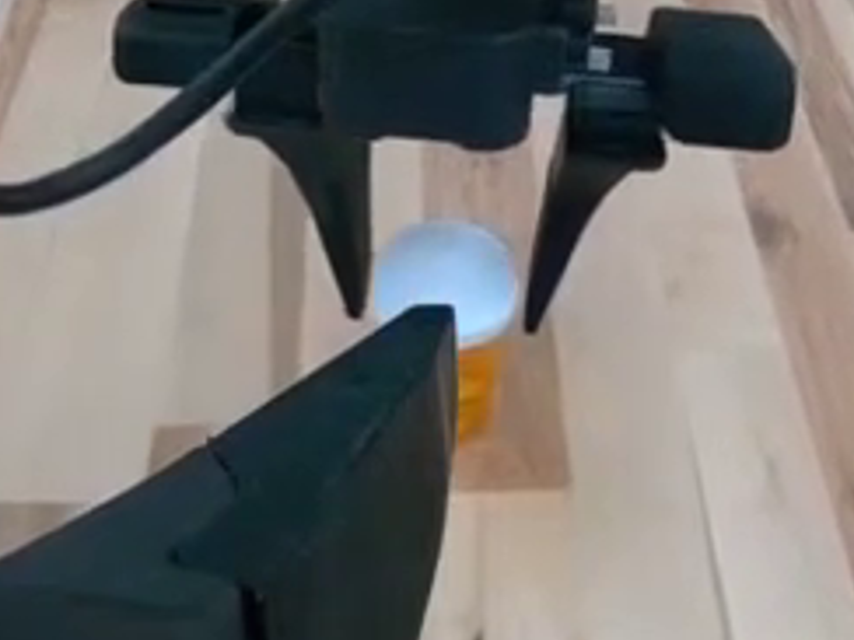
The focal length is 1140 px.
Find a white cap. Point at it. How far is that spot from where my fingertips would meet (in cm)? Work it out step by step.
Where the fingertips would meet: at (697, 352), depth ~ 10.9 cm
White cap: at (449, 264), depth ~ 34.5 cm
Ahead = object depth - fingertip depth = 34.5 - 10.9 = 23.6 cm
Right of the fingertips ~ -5.2 cm
Down from the fingertips ~ 1.3 cm
Total distance = sqrt(ahead**2 + right**2 + down**2) = sqrt(23.6**2 + (-5.2)**2 + 1.3**2) = 24.2 cm
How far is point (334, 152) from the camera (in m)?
0.32
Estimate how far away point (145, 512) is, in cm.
6.5
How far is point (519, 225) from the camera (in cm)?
45.2
